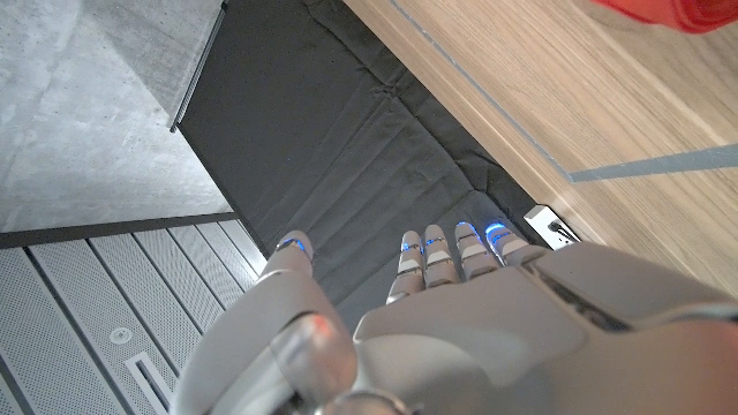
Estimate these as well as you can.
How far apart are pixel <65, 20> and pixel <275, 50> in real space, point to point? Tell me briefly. Close to 61.2 centimeters.
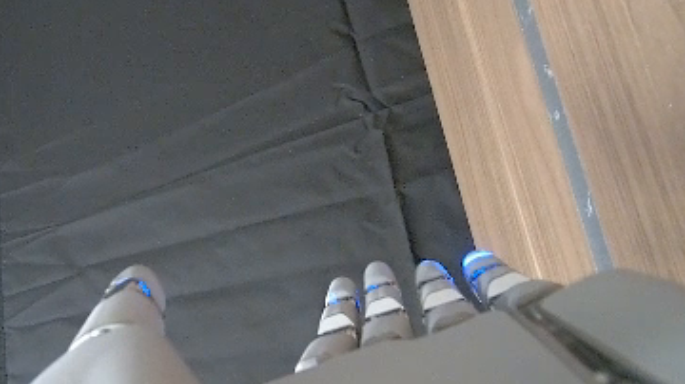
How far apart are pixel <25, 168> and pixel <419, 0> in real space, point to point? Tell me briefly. Close to 75.9 centimeters.
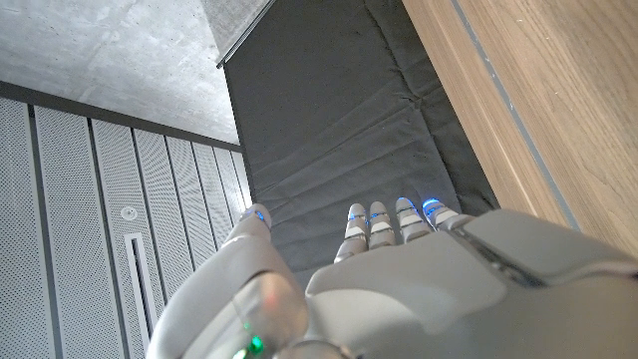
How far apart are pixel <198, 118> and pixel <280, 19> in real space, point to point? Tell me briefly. Close to 98.2 centimeters.
